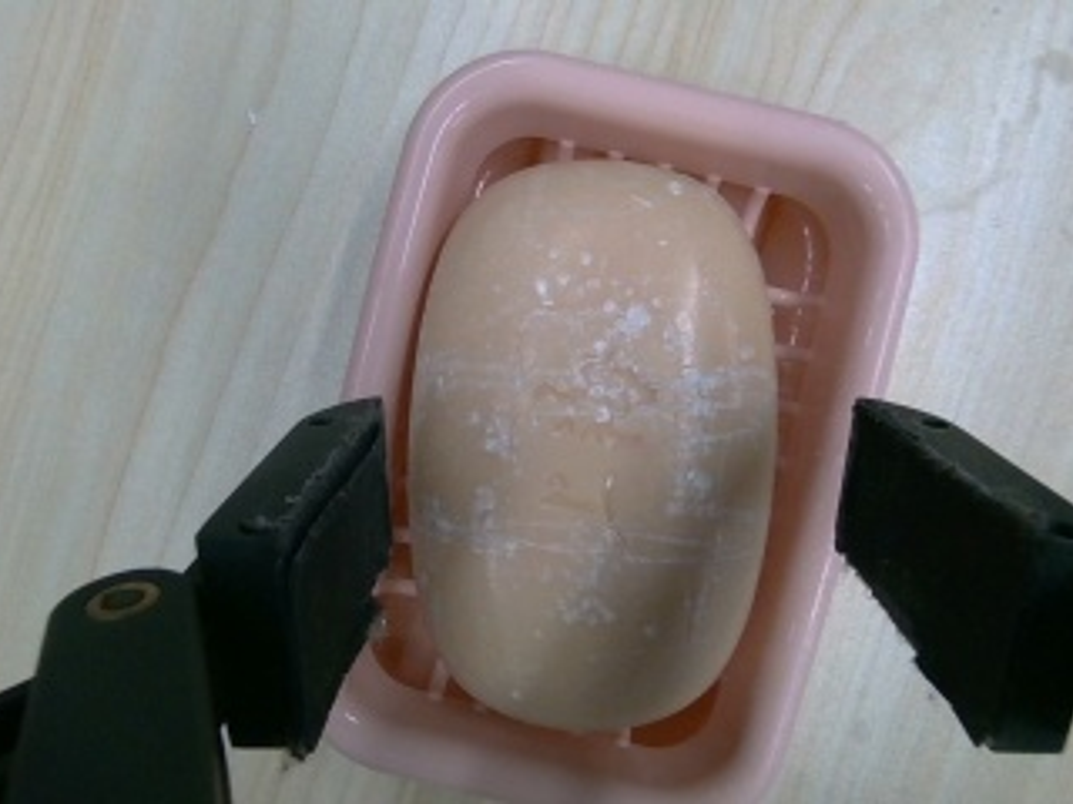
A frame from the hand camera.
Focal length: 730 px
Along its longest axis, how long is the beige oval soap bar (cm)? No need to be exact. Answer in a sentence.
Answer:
It's 9 cm long.
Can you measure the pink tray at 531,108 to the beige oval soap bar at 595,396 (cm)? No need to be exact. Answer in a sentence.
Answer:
They're about 5 cm apart.
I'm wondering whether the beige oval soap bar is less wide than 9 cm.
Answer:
Yes
